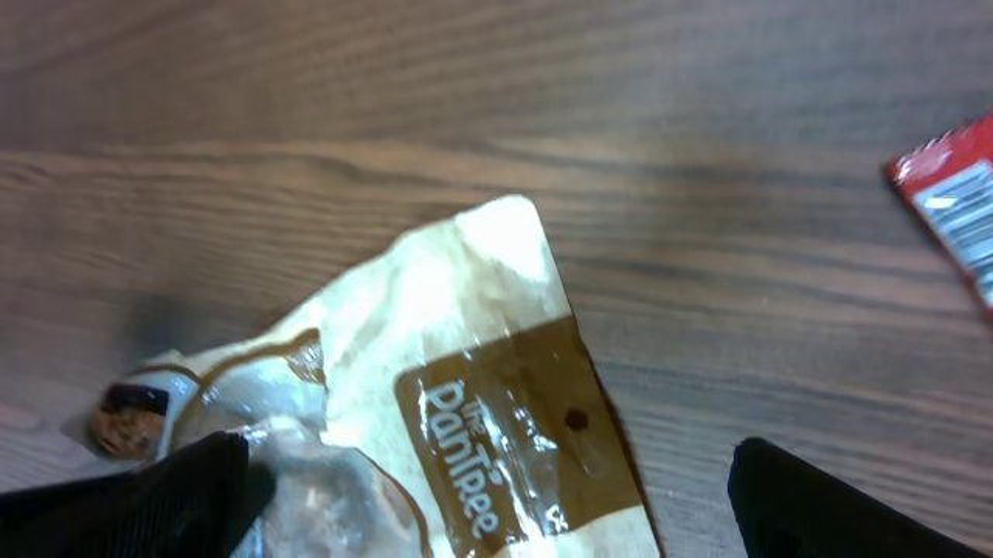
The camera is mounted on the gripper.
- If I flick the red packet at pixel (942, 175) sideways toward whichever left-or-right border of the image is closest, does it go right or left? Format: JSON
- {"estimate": "right"}
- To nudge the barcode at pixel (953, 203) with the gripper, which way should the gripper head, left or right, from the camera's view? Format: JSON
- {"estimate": "right"}
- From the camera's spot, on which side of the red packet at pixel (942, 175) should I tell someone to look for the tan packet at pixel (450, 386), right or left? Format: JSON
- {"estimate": "left"}
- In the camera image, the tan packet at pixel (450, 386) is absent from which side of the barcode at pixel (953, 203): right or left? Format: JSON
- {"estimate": "right"}
